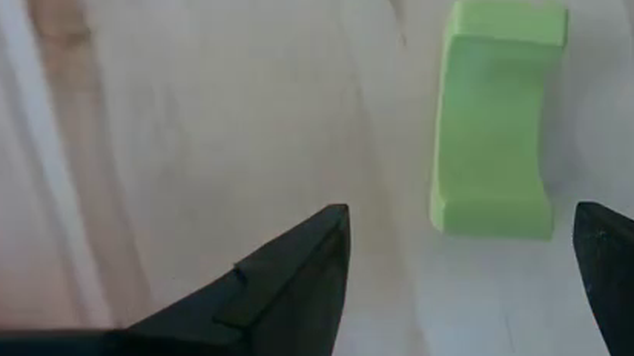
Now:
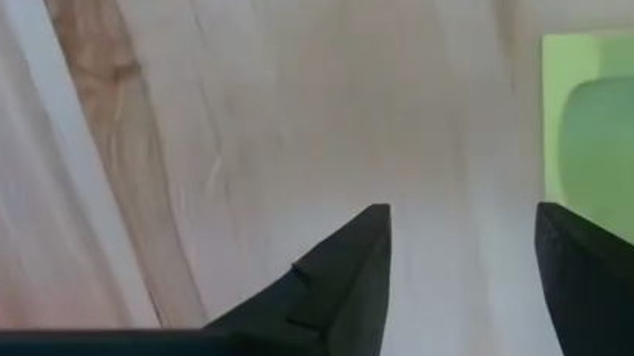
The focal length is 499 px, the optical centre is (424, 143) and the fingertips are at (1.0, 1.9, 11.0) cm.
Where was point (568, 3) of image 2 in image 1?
out of view
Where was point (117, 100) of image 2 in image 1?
[70, 62]
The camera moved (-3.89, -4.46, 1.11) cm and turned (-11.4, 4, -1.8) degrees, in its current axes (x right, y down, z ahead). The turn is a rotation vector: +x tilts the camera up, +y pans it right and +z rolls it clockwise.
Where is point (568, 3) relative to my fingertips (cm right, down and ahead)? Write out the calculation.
In image 1: out of view, so can't triangulate
Estimated depth ≈ 13.2 cm
Right of the camera = (x - centre x) * depth / focal length = (568 - 424) * 13.2 / 499 = 3.8 cm
Down from the camera = (y - centre y) * depth / focal length = (3 - 143) * 13.2 / 499 = -3.7 cm
From the fingertips = (right, down, depth) - fingertips = (3.8, -3.7, 13.2) - (1.0, 1.9, 11.0) = (2.8, -5.6, 2.2) cm
Between the fingers? no
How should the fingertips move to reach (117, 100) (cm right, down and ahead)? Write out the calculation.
In image 1: (70, 62)
Lens distortion: small
With the camera's turn undone = (70, 62) rotated by (11.4, -4, 1.8) degrees = (-4, -66)
Shift in y = -66 - 100 = -166 px
Pixels from centre = -66 - 143 = -209 px
Depth = (focal length * move down - pixels from centre * move ahead) / shift = (499 * (-4.46) - (-209) * 1.11) / (-166) = (-2225.54 - (-231.99)) / (-166) = -1993.55 / (-166) = 12.0 cm
Right of the camera = (x - centre x) * depth / focal length = (117 - 424) * 12.0 / 499 = -7.4 cm
Down from the camera = (y - centre y) * depth / focal length = (100 - 143) * 12.0 / 499 = -1.0 cm
From the fingertips = (right, down, depth) - fingertips = (-7.4, -1.0, 12.0) - (1.0, 1.9, 11.0) = (-8.4, -2.9, 1.0) cm
Between the fingers? no
